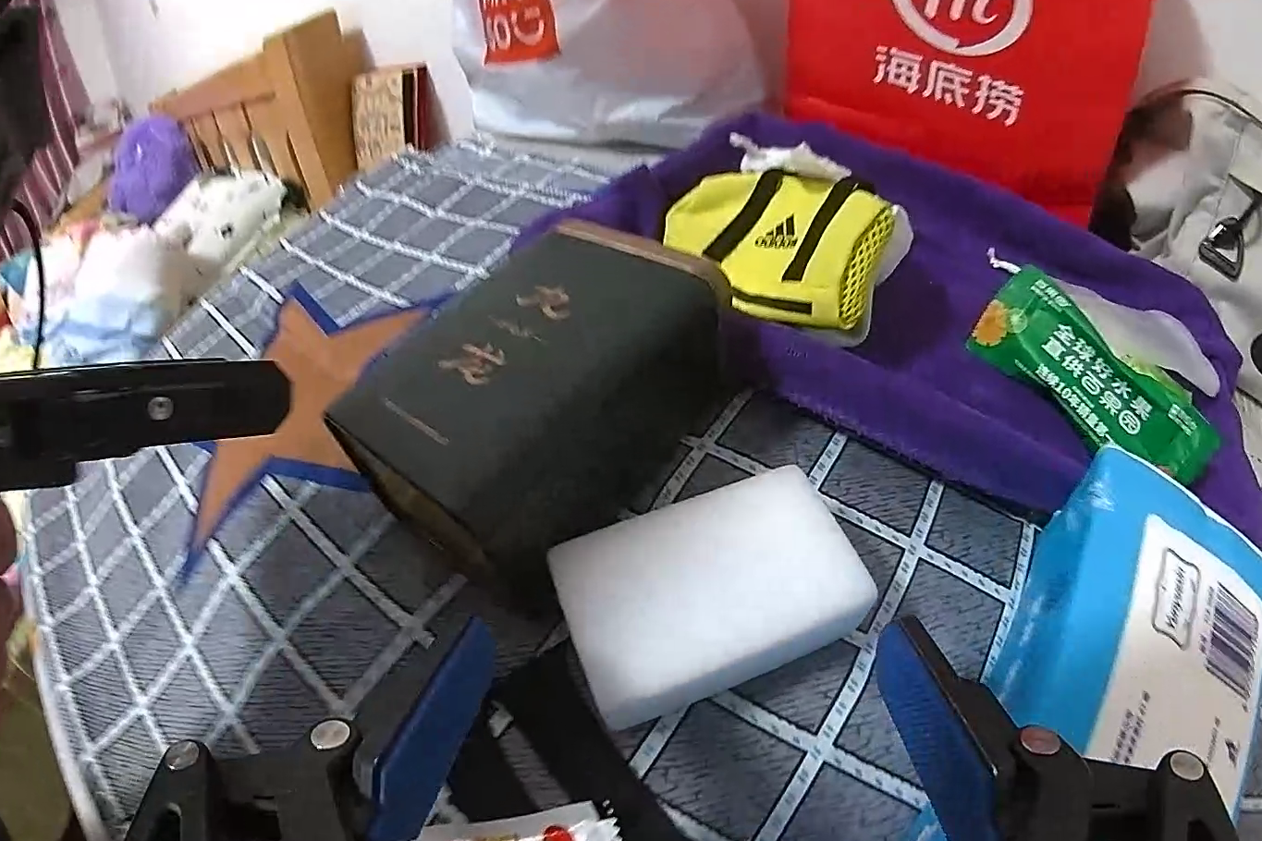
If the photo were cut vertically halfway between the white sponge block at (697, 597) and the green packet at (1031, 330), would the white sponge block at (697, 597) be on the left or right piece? left
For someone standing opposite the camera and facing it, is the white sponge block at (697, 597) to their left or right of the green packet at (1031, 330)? right
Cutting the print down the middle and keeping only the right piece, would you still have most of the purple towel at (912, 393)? yes
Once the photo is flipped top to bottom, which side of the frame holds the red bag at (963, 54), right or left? right
